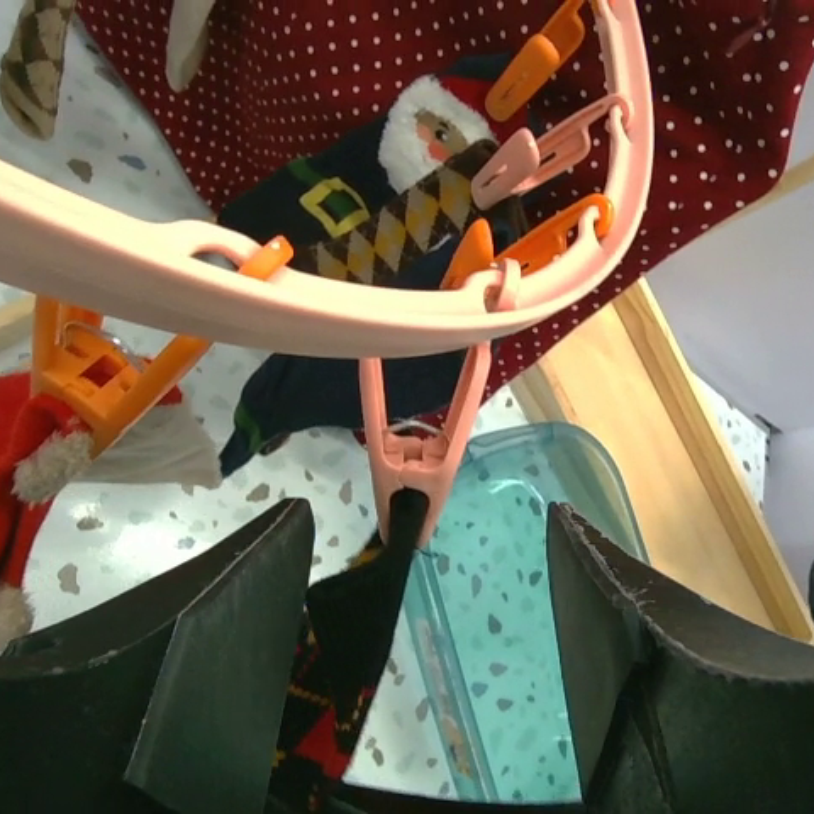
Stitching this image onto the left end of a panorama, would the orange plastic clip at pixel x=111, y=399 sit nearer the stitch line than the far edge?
No.
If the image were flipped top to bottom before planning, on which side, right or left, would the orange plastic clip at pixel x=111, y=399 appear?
Left.
